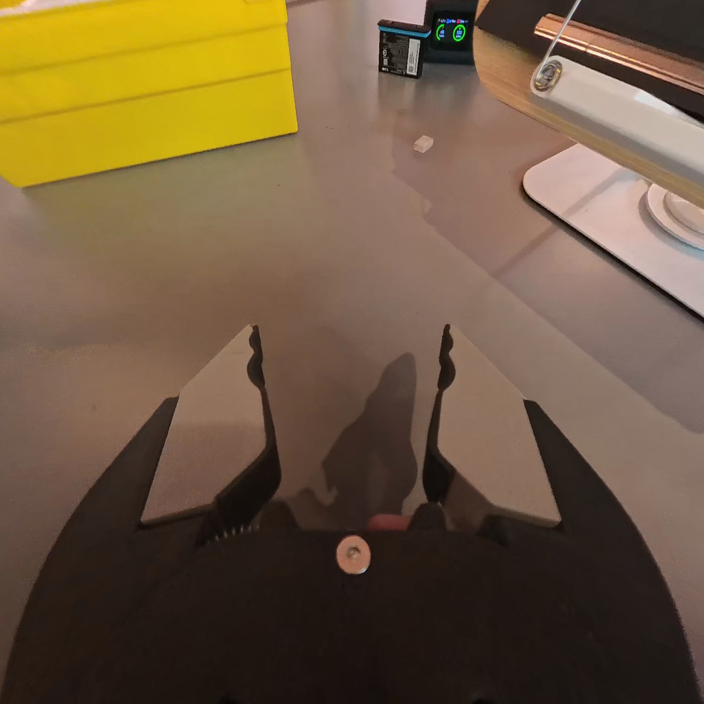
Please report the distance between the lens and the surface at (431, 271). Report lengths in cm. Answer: 21.1 cm from the camera.
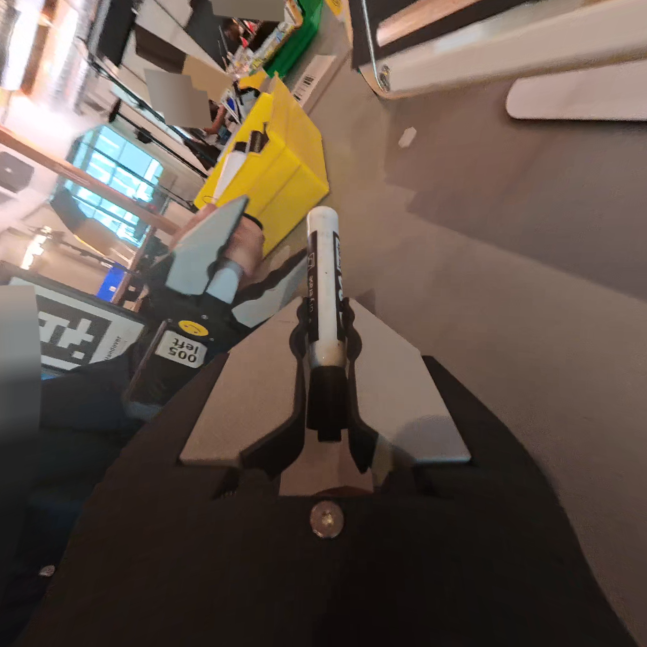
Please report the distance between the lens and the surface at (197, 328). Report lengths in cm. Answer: 25.1 cm from the camera.
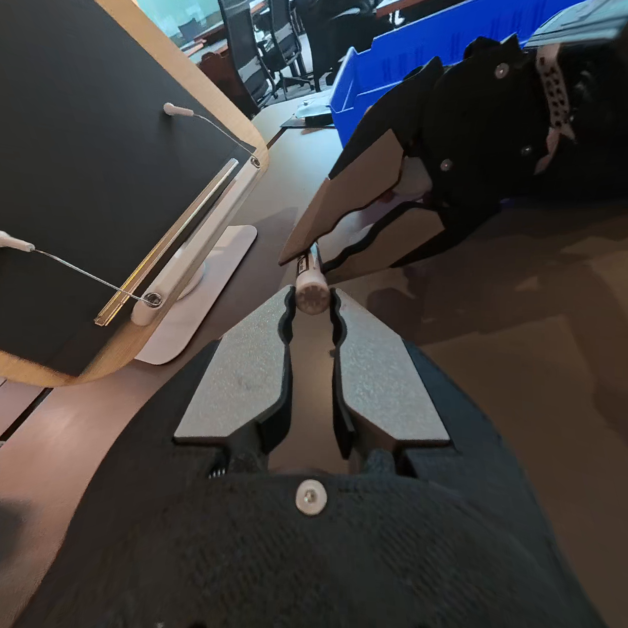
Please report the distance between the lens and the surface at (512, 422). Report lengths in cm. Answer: 16.1 cm from the camera.
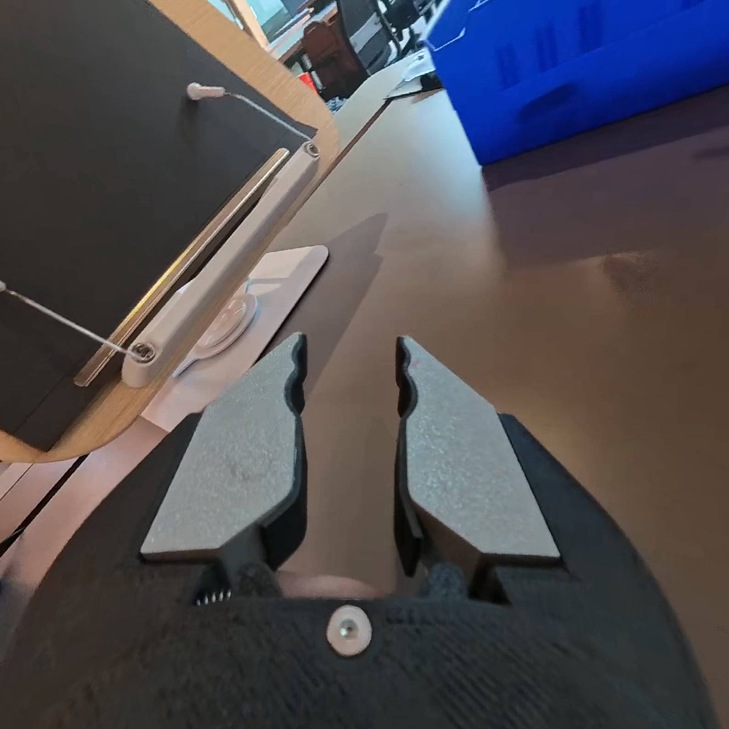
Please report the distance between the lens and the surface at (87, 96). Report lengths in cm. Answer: 23.2 cm from the camera.
